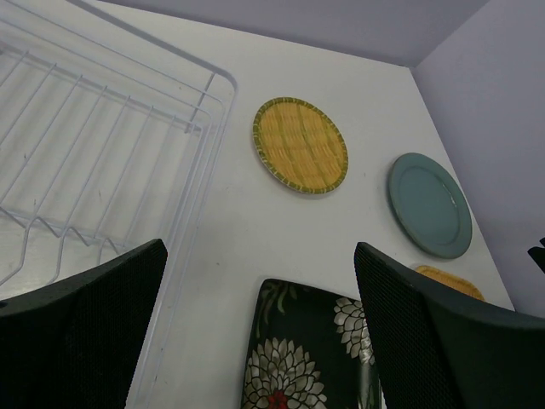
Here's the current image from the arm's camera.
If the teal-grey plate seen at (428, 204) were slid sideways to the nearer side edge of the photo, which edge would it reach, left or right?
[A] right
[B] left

[A] right

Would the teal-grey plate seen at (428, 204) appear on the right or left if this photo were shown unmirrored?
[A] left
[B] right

[B] right

